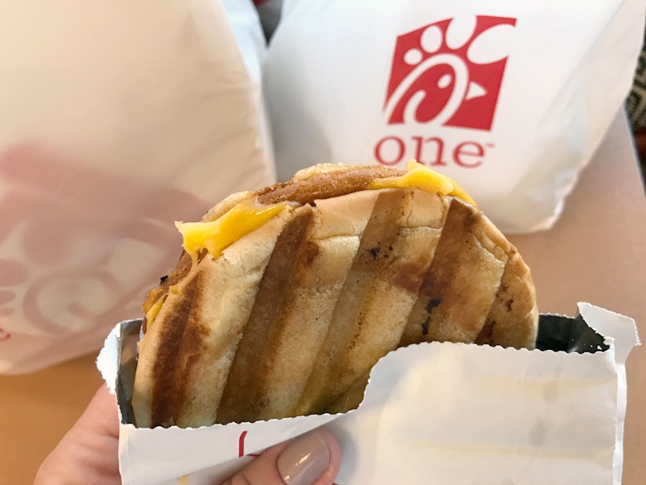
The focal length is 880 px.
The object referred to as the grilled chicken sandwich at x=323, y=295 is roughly 100 mm long.
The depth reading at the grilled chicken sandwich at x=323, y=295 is 228 mm.
